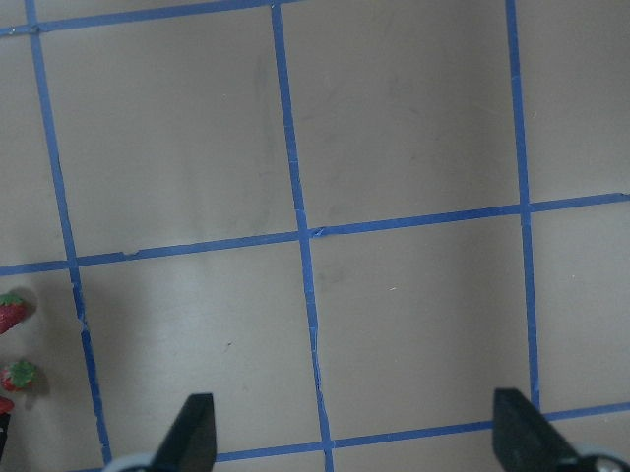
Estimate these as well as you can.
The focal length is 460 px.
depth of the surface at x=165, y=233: 48 cm
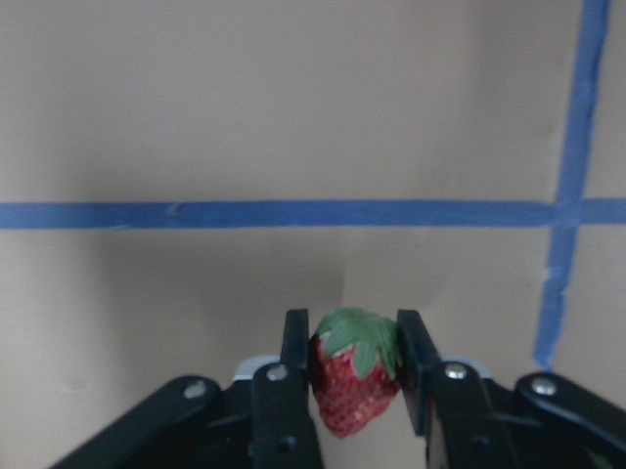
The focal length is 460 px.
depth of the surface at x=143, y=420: 10 cm
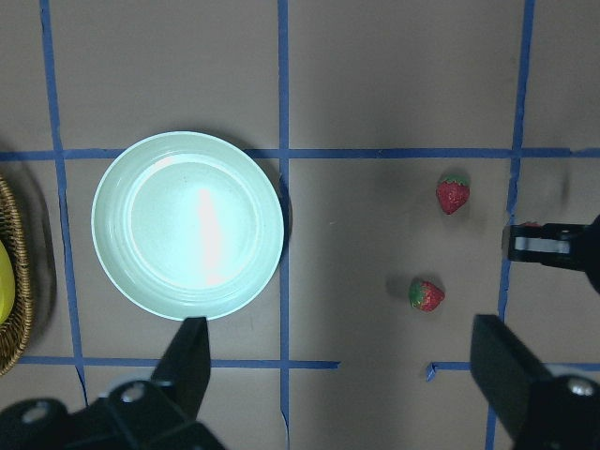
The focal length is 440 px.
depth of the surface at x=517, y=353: 12 cm
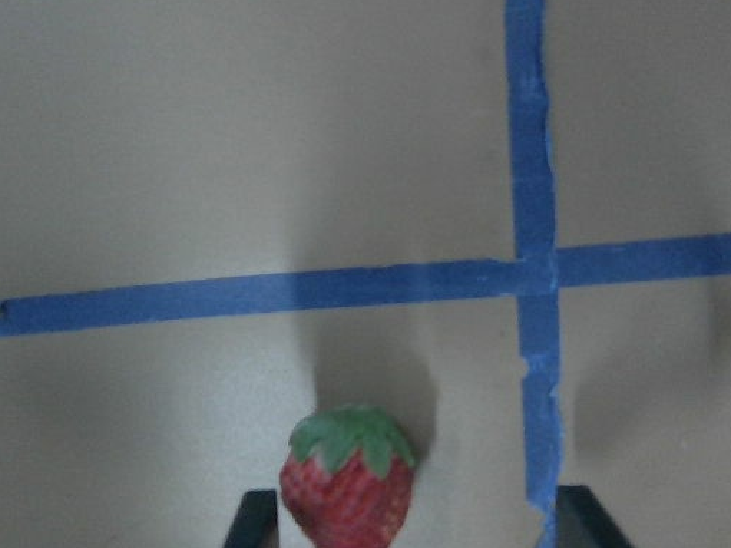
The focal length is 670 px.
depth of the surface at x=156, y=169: 16 cm
